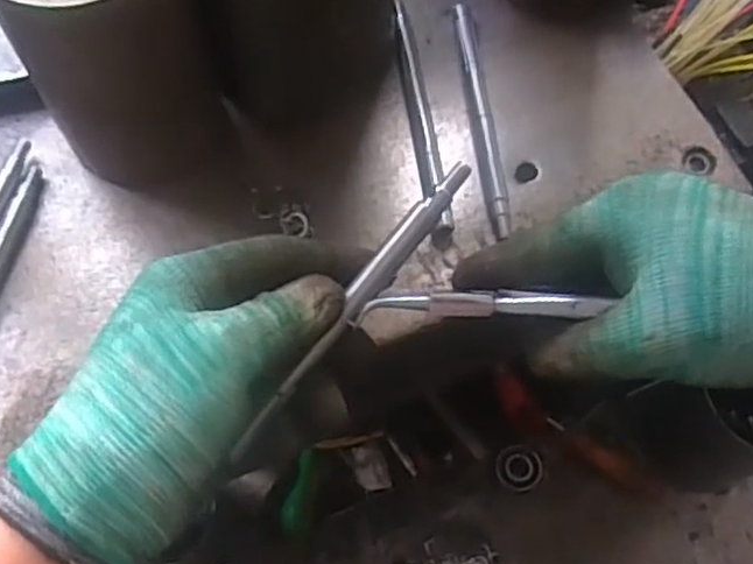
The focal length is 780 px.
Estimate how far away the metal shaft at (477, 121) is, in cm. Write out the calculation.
Opposite edges: (458, 4), (504, 239)
Physical size ≈ 14.1 cm
Apparent size = √((504 − 458)² + (239 − 4)²) = 239 px
Depth = focal length × physical size / apparent size = 780 × 14.1 / 239 = 46.0 cm
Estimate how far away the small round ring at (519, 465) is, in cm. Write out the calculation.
Opposite edges: (495, 468), (543, 468)
Physical size ≈ 5.0 cm
Apparent size = 543 − 495 = 48 px
Depth = focal length × physical size / apparent size = 780 × 5.0 / 48 = 81.2 cm
